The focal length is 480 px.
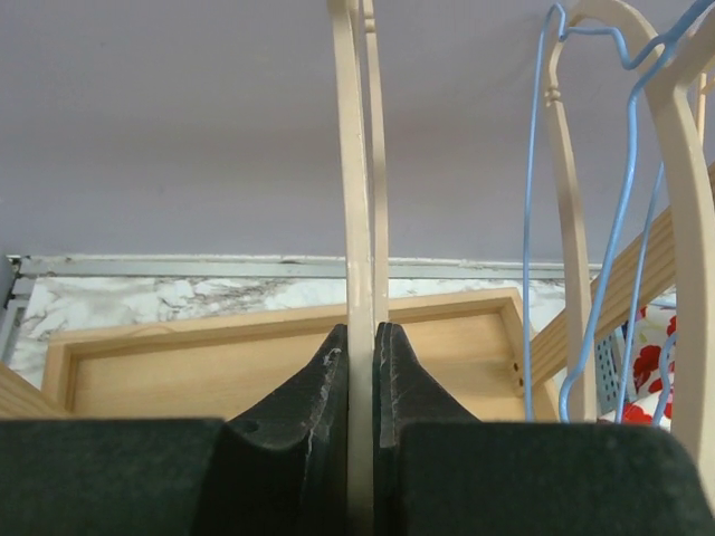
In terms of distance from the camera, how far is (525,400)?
1.851 feet

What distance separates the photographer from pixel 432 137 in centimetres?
52.7

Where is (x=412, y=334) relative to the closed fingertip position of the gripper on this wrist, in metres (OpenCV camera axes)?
(0.072, 0.070, 0.504)

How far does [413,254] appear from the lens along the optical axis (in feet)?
2.373

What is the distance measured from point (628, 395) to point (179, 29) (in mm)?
611

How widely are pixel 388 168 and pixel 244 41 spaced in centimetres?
21.0

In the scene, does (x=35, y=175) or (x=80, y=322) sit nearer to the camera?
(x=35, y=175)

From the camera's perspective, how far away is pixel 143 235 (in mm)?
640

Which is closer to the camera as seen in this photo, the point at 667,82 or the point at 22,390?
the point at 667,82

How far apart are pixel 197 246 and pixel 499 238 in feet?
1.406

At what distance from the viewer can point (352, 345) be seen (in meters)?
0.118

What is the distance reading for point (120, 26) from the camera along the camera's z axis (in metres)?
0.407

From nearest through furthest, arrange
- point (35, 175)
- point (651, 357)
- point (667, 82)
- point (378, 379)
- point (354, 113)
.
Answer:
point (378, 379), point (354, 113), point (667, 82), point (35, 175), point (651, 357)

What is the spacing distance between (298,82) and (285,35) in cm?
4.7

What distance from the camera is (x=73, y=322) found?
610mm

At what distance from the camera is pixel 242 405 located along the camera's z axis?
1.883 ft

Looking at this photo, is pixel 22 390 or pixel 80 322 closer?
pixel 22 390

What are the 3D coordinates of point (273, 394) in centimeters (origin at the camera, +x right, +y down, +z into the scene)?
(-1.5, 2.4, 9.1)

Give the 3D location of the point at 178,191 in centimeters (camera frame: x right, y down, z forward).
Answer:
(-20.7, -8.9, 57.7)

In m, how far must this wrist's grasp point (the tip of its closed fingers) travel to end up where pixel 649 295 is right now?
0.347

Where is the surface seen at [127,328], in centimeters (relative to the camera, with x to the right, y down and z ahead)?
(-25.8, 6.9, 56.3)

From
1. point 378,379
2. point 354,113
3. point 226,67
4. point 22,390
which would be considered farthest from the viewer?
point 226,67

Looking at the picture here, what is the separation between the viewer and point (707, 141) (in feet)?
1.838

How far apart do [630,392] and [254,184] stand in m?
0.519

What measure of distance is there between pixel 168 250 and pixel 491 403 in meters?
0.475

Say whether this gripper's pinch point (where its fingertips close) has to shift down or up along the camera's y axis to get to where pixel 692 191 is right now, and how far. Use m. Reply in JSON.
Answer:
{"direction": "up", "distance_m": 0.051}

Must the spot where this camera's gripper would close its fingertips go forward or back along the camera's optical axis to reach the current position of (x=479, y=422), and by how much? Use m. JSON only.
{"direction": "back", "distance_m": 0.116}
